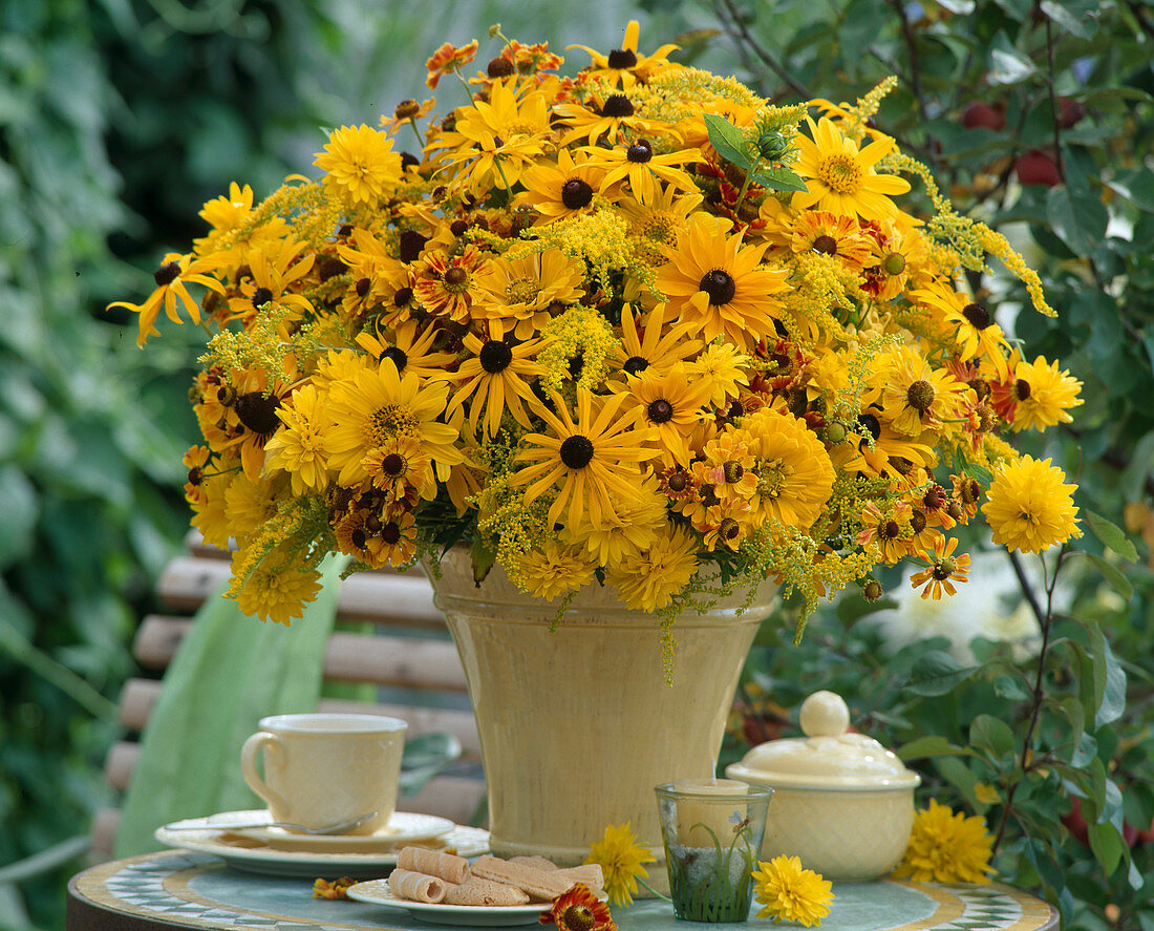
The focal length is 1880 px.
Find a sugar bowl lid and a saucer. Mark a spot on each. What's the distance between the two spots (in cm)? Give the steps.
Sugar bowl lid: pixel (826, 756), depth ≈ 112.0 cm
Saucer: pixel (355, 843), depth ≈ 114.0 cm
Offset in the image plane ≈ 28.8 cm
Depth offset = 114.0 - 112.0 = 2.0 cm
Distance = √(offset in the image plane² + depth offset²) = √(28.8² + 2.0²) = 28.9 cm
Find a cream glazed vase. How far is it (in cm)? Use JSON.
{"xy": [589, 707], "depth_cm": 105.0}
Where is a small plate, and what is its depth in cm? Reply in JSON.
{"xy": [303, 860], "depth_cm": 109.7}
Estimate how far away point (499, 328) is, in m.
0.957
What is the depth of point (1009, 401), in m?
1.050
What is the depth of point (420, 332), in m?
0.989
